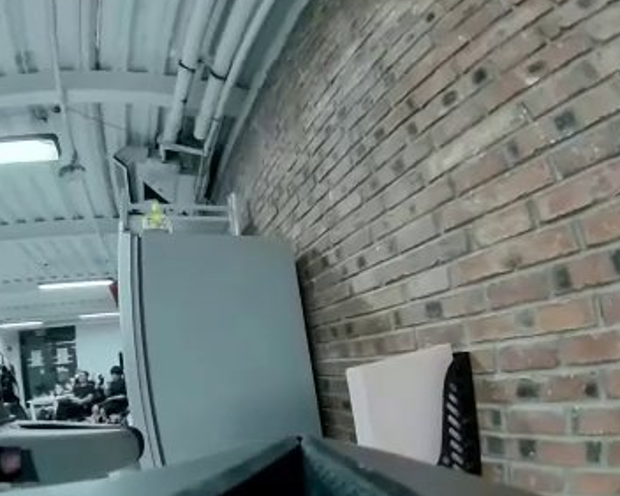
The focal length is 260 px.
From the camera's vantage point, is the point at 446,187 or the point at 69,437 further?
the point at 446,187

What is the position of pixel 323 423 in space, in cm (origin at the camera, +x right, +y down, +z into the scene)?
(5.3, 62.7, 82.2)

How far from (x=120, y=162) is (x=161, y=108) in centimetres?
50.0

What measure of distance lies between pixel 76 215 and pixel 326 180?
10.106 ft

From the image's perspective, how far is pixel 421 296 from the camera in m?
0.564

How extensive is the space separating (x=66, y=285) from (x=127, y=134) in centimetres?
243.0

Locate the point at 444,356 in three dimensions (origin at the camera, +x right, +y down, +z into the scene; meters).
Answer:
(0.268, 0.201, 0.459)

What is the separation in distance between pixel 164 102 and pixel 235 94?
1.498 feet

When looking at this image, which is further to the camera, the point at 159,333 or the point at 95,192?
the point at 95,192

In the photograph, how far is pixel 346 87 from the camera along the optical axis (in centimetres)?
82.1

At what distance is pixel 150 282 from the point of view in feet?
2.110

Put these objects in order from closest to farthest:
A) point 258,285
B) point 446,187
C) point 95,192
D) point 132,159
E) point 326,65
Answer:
point 446,187
point 258,285
point 326,65
point 132,159
point 95,192

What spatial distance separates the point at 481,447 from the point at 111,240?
12.115 feet

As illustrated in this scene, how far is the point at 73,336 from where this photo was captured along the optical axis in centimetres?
306.0

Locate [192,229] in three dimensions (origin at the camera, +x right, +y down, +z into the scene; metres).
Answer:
(-0.642, -0.118, 1.415)

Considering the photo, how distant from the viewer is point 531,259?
0.382 meters

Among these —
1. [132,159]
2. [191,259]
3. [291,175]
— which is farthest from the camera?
[132,159]

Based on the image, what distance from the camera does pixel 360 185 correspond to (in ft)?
2.486

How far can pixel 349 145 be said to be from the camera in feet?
2.629

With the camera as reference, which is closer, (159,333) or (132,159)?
(159,333)

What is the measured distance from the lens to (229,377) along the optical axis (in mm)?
647

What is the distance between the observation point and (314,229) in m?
0.938

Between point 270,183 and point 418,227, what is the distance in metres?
0.840
